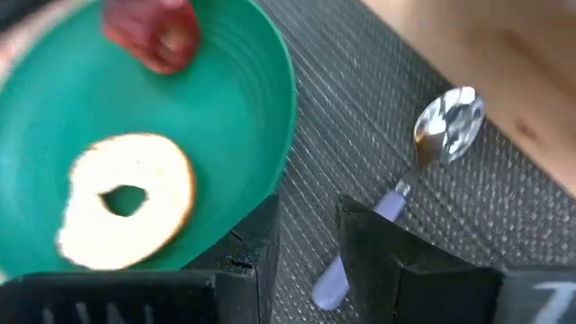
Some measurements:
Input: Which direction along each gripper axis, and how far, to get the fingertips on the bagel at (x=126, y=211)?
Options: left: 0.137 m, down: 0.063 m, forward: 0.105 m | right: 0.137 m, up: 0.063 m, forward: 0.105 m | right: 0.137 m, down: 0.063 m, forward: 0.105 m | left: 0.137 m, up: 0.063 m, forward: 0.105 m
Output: left: 0.137 m, down: 0.063 m, forward: 0.105 m
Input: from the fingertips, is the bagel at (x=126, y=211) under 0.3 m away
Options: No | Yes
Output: Yes
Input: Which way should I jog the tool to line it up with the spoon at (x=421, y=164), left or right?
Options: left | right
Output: right
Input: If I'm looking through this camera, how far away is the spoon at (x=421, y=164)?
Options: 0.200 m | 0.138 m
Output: 0.200 m
